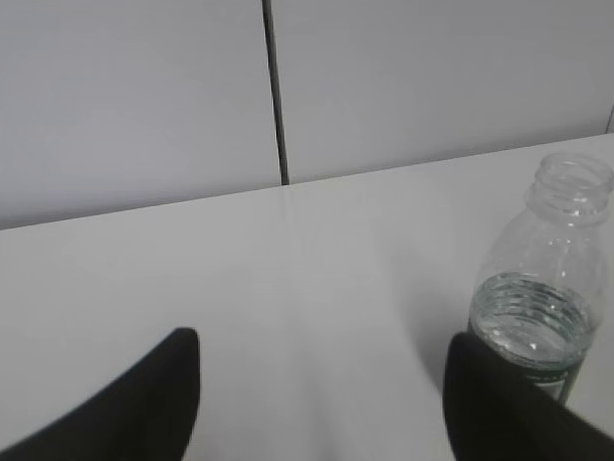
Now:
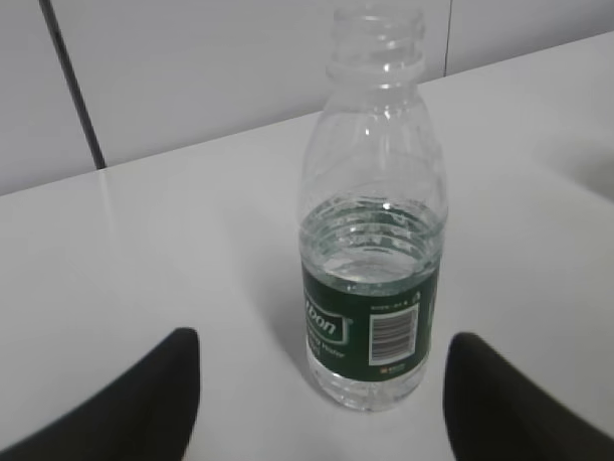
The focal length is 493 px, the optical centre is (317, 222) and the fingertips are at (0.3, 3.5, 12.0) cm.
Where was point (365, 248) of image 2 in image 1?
[517, 317]
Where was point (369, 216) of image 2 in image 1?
[527, 294]
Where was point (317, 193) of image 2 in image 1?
[492, 270]
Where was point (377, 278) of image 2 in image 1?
[527, 347]
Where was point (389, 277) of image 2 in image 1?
[538, 348]
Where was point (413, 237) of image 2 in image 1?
[564, 319]
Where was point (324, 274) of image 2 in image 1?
[479, 330]
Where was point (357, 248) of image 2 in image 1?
[510, 315]
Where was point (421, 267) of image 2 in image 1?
[572, 352]
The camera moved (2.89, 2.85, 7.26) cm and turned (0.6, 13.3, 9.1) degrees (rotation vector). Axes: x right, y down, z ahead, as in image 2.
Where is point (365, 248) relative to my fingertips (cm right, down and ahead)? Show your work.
Match in image 1: (517, 317)
Lens distortion: small
Corrected for the turn = (517, 317) rotated by (-0.6, -13.3, -9.1) degrees = (406, 294)
Parallax in y = 294 − 248 = 46 px
Pixels from centre = 294 − 222 = 72 px
Depth = (focal length × move down − pixels from centre × move ahead) ÷ parallax = (493 × 2.85 − 72 × 7.26) ÷ 46 = (1405.05 − 522.72) ÷ 46 = 882.33 ÷ 46 = 19.2 cm
Right of the camera = (x − centre x) × depth ÷ focal length = (365 − 317) × 19.2 ÷ 493 = 1.9 cm
Down from the camera = (y − centre y) × depth ÷ focal length = (248 − 222) × 19.2 ÷ 493 = 1.0 cm
From the fingertips = (right, down, depth) − fingertips = (1.9, 1.0, 19.2) − (0.3, 3.5, 12.0) = (1.6, -2.5, 7.2) cm
Is that point where the fingertips would close? no
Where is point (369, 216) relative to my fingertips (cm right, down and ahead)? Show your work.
Match in image 1: (527, 294)
Lens distortion: small
Corrected for the turn = (527, 294) rotated by (-0.6, -13.3, -9.1) degrees = (411, 271)
Parallax in y = 271 − 216 = 55 px
Pixels from centre = 271 − 222 = 49 px
Depth = (focal length × move down − pixels from centre × move ahead) ÷ parallax = (493 × 2.85 − 49 × 7.26) ÷ 55 = (1405.05 − 355.74) ÷ 55 = 1049.31 ÷ 55 = 19.1 cm
Right of the camera = (x − centre x) × depth ÷ focal length = (369 − 317) × 19.1 ÷ 493 = 2.0 cm
Down from the camera = (y − centre y) × depth ÷ focal length = (216 − 222) × 19.1 ÷ 493 = -0.2 cm
From the fingertips = (right, down, depth) − fingertips = (2.0, -0.2, 19.1) − (0.3, 3.5, 12.0) = (1.7, -3.7, 7.1) cm
Is that point where the fingertips would close? no
